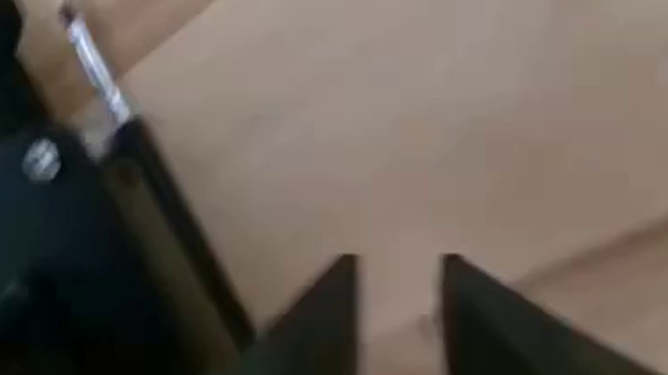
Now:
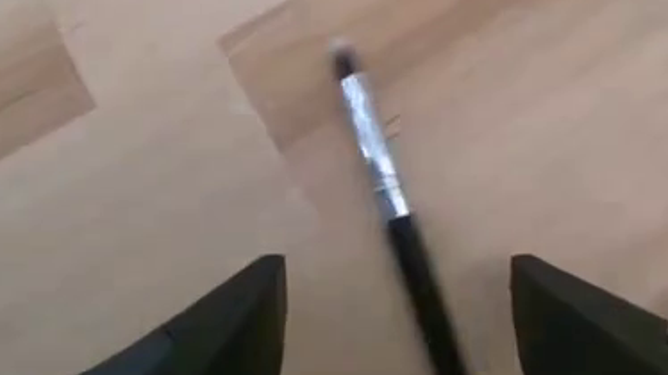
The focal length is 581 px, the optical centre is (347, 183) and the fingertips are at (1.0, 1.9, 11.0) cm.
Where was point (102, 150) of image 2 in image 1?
out of view
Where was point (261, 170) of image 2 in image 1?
out of view
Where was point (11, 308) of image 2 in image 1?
[289, 100]
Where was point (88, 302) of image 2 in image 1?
[347, 95]
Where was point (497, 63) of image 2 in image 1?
out of view
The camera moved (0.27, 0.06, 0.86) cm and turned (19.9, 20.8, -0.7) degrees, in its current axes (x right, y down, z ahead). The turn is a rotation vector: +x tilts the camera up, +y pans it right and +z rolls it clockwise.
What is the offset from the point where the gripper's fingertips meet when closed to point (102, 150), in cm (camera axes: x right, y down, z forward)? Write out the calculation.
In image 1: out of view, so can't triangulate
Estimated depth ≈ 12.0 cm
Right of the camera = (x - centre x) × depth / focal length = (102 - 347) × 12.0 / 581 = -5.1 cm
Down from the camera = (y - centre y) × depth / focal length = (150 - 183) × 12.0 / 581 = -0.7 cm
From the fingertips = (right, down, depth) - fingertips = (-5.1, -0.7, 12.0) - (1.0, 1.9, 11.0) = (-6.1, -2.6, 1.0) cm
If I closed now, would that point be between the fingertips? no
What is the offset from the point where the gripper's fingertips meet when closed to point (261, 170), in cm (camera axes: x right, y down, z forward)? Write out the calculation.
In image 1: out of view, so can't triangulate
Estimated depth ≈ 12.0 cm
Right of the camera = (x - centre x) × depth / focal length = (261 - 347) × 12.0 / 581 = -1.8 cm
Down from the camera = (y - centre y) × depth / focal length = (170 - 183) × 12.0 / 581 = -0.3 cm
From the fingertips = (right, down, depth) - fingertips = (-1.8, -0.3, 12.0) - (1.0, 1.9, 11.0) = (-2.8, -2.2, 1.0) cm
If I closed now, would that point be between the fingertips? no
